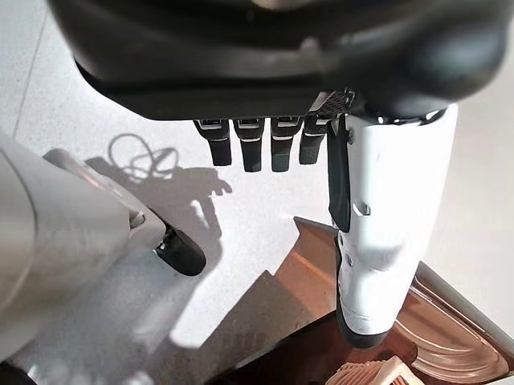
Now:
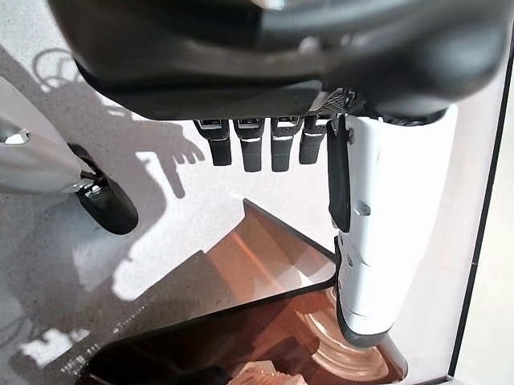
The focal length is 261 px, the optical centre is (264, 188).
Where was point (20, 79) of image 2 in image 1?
[94, 167]
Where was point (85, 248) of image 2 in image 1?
[169, 294]
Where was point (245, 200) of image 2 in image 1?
[295, 218]
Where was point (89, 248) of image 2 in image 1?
[172, 293]
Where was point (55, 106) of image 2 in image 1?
[122, 180]
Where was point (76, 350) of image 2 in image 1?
out of view
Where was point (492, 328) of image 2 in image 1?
out of view
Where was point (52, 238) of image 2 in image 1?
[142, 291]
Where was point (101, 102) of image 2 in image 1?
[155, 167]
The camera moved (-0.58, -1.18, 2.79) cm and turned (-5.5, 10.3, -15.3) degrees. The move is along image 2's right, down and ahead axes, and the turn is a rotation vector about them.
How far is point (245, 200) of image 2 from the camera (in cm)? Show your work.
Match in image 1: (295, 218)
Lens distortion: small
Corrected for the turn = (295, 218) rotated by (5.5, -10.3, 15.3) degrees = (243, 194)
Parallax in y = 194 - 200 = -6 px, too small to triangulate
Estimated depth ≈ 60.1 cm
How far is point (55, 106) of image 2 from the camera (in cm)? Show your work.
Match in image 1: (122, 180)
Lens distortion: small
Corrected for the turn = (122, 180) rotated by (5.5, -10.3, 15.3) degrees = (64, 103)
Parallax in x = 64 - 55 = 9 px, too small to triangulate
Estimated depth ≈ 42.2 cm
